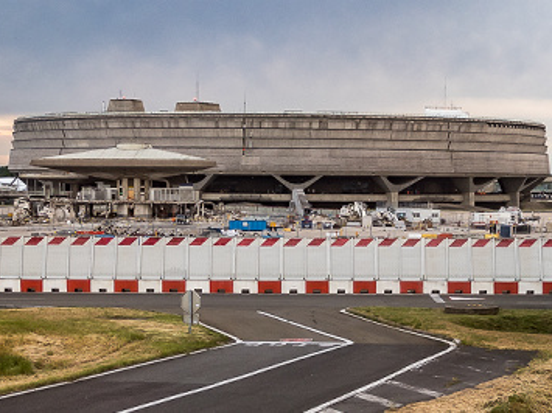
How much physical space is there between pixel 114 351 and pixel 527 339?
12361 mm

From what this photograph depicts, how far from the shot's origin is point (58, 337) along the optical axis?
1086 inches

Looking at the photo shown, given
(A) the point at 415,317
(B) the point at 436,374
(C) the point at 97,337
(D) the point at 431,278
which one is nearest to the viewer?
(B) the point at 436,374

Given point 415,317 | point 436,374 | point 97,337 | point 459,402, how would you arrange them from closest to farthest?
point 459,402 → point 436,374 → point 97,337 → point 415,317

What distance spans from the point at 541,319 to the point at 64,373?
64.7 ft

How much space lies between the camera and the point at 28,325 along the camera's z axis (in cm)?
2905

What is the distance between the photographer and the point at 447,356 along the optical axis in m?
25.5

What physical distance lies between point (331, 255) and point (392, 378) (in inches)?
920

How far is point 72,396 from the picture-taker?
1986 centimetres

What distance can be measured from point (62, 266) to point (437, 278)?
17442 millimetres

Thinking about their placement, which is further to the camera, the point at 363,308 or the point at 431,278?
the point at 431,278

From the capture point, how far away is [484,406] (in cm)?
1846

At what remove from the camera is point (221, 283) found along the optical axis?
44.9 metres

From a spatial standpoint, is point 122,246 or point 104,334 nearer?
point 104,334

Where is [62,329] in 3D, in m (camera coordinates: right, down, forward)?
(-6.25, 3.63, 28.80)

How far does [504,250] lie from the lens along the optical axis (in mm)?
45408

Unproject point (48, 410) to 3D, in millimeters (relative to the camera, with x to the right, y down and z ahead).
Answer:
(-4284, 3864, 18549)

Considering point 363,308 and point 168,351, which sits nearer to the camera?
point 168,351

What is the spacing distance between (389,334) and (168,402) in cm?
1228

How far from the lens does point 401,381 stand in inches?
856

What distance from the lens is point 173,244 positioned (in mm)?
45870

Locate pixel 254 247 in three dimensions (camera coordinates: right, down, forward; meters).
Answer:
(-1.01, 1.92, 45.26)

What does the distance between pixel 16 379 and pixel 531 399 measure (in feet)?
37.0
